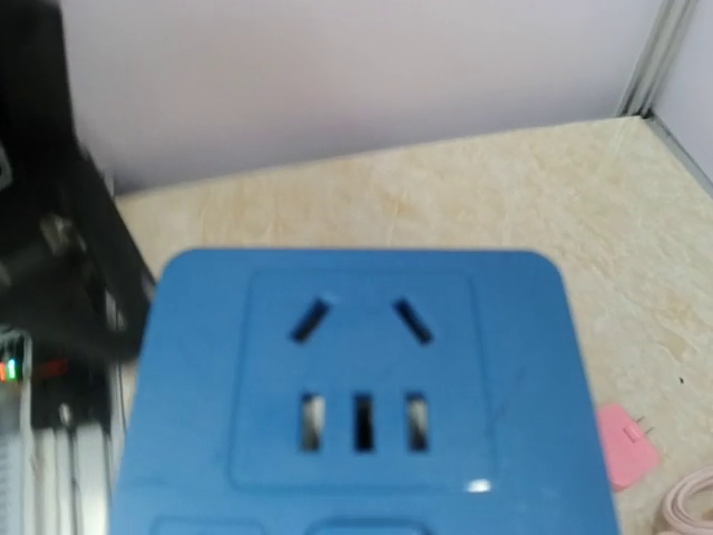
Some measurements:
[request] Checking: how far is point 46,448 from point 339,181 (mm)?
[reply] Roughly 402 mm.
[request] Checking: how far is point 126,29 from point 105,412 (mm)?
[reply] Roughly 360 mm.
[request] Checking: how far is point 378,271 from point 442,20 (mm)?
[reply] Roughly 607 mm.
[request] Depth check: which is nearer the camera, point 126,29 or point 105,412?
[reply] Point 105,412.
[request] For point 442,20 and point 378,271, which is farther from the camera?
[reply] Point 442,20 is further away.
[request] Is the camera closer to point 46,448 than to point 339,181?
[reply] yes
